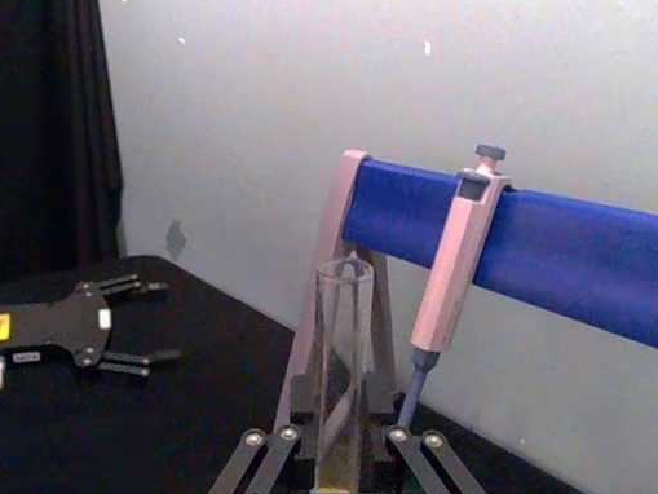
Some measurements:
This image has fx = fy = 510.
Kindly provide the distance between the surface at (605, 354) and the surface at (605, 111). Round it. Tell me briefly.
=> Straight line: 19 centimeters.
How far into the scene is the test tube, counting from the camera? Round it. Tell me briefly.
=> 14 centimeters or so.
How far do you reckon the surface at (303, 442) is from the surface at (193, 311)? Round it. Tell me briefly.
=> They're about 62 centimeters apart.
